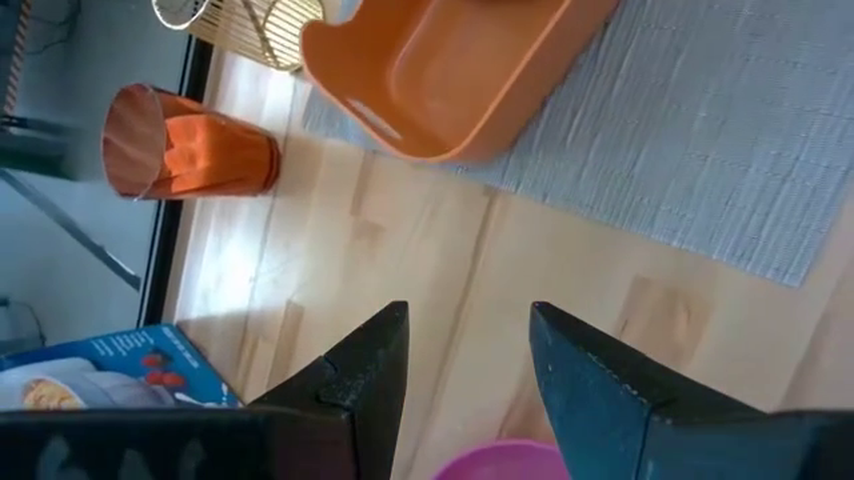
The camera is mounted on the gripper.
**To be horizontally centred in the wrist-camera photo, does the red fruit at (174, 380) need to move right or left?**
right

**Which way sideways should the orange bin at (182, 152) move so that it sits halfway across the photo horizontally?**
right

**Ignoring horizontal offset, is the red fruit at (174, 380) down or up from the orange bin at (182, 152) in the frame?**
down

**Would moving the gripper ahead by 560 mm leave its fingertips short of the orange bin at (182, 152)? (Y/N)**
N

